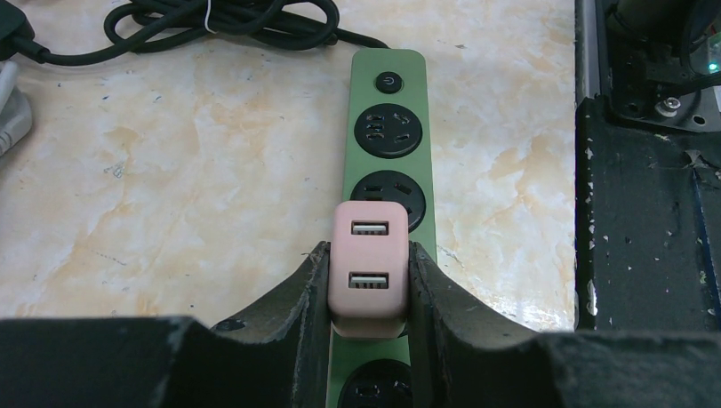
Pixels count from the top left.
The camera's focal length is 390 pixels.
Please report the distance between the lens and the spot at pixel [707, 8]. (in inches)
Answer:
9.2 in
Give me the depth of the spot at pixel [663, 134]. (in inches)
Answer:
9.6 in
How far is the spot at pixel [23, 244] to the spot at pixel [287, 72]? (in inches)
Answer:
7.1 in
Along the viewing direction, how far away is the spot at pixel [287, 72]? (in inches)
Answer:
10.6 in
I need the depth offset of the spot at pixel [23, 244] relative to the spot at pixel [380, 348], please. (in inches)
Answer:
2.0 in
How far away from the viewer does the spot at pixel [593, 191] sit? (in inches)
Answer:
8.8 in
The spot at pixel [220, 139] — depth? (in inches)
Answer:
9.5 in
